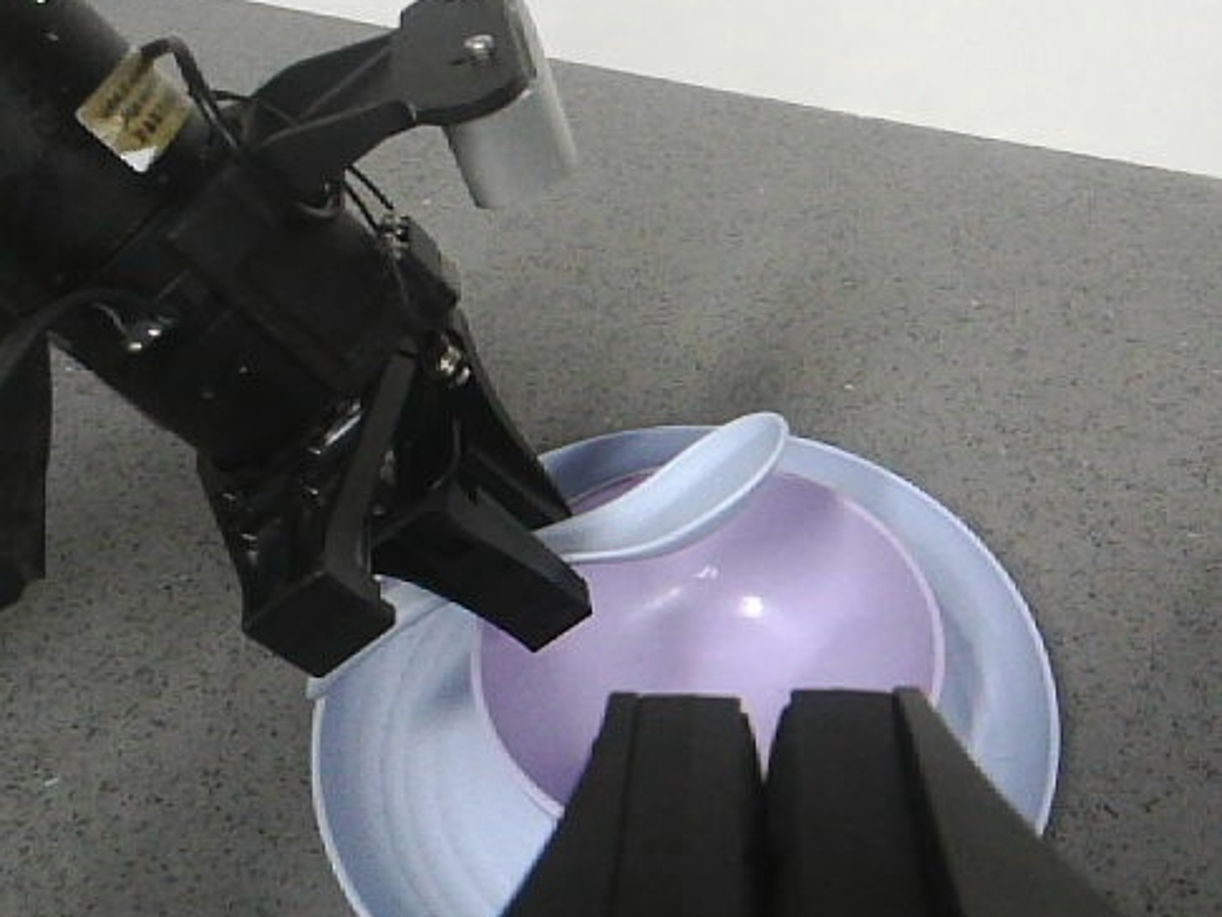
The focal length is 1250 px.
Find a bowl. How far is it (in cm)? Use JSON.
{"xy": [799, 593], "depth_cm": 40.6}
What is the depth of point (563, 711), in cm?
36.8
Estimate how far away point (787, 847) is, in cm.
9.2
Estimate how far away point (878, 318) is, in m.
0.550
